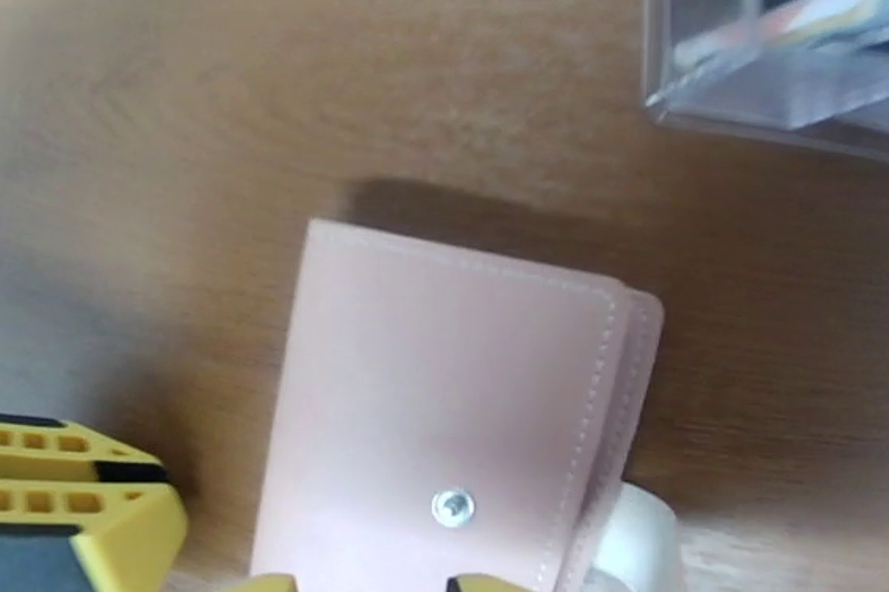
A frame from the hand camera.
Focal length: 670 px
Q1. Give the horizontal offset in the image from the fingertips to the card holder at 461,389. Report lengths in millimeters. A rough figure will do.
A1. 10 millimeters right.

Q2. How far does the arm still need to advance before the fingertips are even with the card holder at 461,389?
a: 71 millimeters
b: 31 millimeters
c: 47 millimeters
d: 21 millimeters
A2. c

